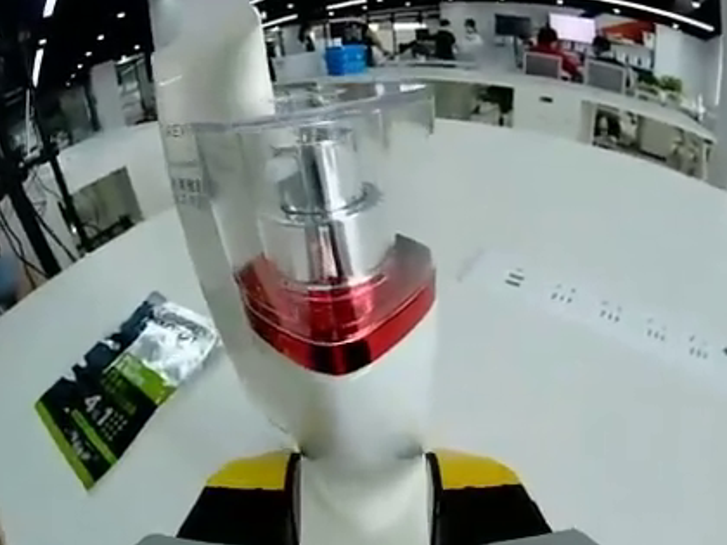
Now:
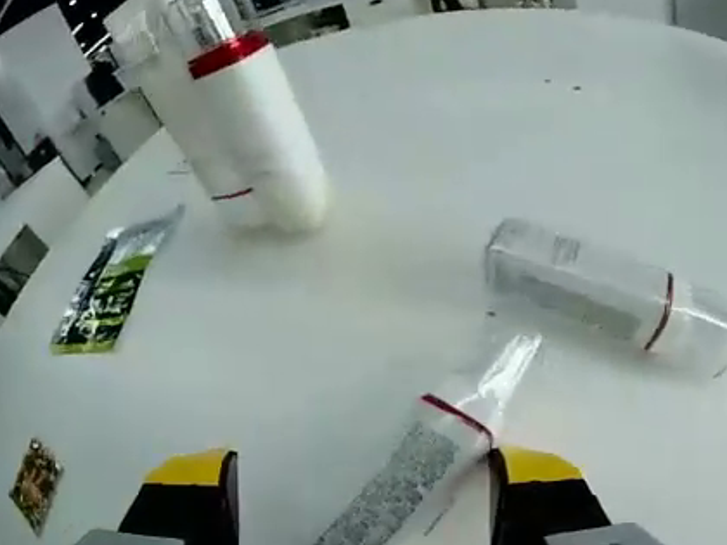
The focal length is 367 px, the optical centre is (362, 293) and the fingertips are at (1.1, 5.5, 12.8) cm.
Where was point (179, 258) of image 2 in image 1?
[195, 418]
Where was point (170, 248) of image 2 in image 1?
[196, 392]
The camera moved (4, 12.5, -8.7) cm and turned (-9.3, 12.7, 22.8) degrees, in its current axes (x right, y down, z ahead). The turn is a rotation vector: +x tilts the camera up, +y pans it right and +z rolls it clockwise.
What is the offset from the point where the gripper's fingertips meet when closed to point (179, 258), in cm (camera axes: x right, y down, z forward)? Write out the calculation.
In image 1: (195, 418)
Lens distortion: too large to triangulate
Depth by eye ≈ 28.2 cm
Right of the camera ≈ -15.5 cm
Down from the camera ≈ -3.0 cm
Offset = (right, down, depth) − fingertips = (-15.5, -3.0, 28.2) − (1.1, 5.5, 12.8) = (-16.6, -8.5, 15.4) cm
Is that point where the fingertips would close? no
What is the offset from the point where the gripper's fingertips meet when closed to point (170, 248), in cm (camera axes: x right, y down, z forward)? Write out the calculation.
In image 1: (196, 392)
Lens distortion: too large to triangulate
Depth by eye ≈ 29.8 cm
Right of the camera ≈ -17.4 cm
Down from the camera ≈ -4.1 cm
Offset = (right, down, depth) − fingertips = (-17.4, -4.1, 29.8) − (1.1, 5.5, 12.8) = (-18.5, -9.6, 17.0) cm
Is that point where the fingertips would close? no
